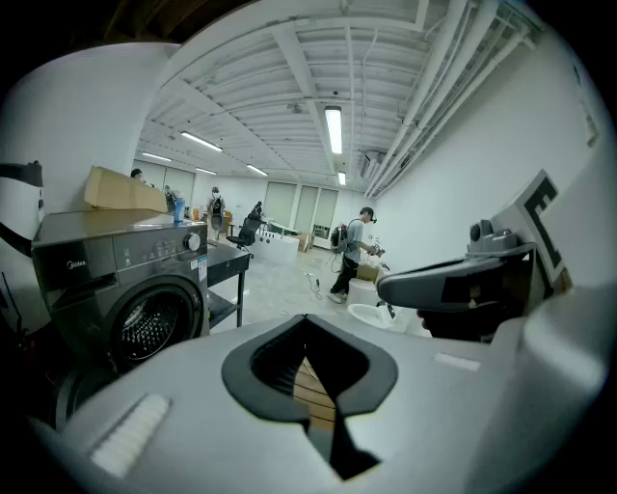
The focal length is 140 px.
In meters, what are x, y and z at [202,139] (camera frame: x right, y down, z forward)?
(-2.318, -2.398, 2.451)

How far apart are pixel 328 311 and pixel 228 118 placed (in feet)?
12.51

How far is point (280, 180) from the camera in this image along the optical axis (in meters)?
4.85

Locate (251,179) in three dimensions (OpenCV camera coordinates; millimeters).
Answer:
(-1973, -2377, 4857)

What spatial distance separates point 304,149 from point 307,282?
10.413 feet

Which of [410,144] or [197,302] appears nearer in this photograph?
[197,302]

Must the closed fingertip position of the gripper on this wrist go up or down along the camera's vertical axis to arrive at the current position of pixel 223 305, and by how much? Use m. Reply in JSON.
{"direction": "down", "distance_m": 0.485}

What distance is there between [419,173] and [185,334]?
3.13 meters

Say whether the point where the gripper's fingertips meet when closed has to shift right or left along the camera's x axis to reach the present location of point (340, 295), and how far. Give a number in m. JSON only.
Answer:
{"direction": "right", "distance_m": 0.622}

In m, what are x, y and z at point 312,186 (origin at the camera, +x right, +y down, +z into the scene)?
(0.253, -2.019, 4.804)

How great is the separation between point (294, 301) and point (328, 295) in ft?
2.14

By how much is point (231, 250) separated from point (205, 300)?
0.60 metres

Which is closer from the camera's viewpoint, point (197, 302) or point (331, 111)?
point (197, 302)

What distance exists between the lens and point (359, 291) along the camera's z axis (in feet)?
6.81

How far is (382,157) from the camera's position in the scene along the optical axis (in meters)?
2.61

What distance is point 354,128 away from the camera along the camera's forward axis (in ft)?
6.75

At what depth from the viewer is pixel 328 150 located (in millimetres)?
2740

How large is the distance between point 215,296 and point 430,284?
61.39 inches

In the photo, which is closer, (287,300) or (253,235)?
(287,300)

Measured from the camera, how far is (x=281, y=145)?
3.20 metres

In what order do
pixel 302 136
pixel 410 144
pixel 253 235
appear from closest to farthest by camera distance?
pixel 410 144 → pixel 302 136 → pixel 253 235

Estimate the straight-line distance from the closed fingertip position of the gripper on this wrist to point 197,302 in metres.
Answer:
0.69

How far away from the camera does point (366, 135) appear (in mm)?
2164

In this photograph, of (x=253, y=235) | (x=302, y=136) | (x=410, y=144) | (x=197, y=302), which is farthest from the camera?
(x=253, y=235)

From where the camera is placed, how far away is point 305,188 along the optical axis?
4833 mm

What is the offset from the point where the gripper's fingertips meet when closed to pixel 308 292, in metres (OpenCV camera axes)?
(0.053, 0.782, 2.370)

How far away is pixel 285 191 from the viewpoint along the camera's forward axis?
15.991 feet
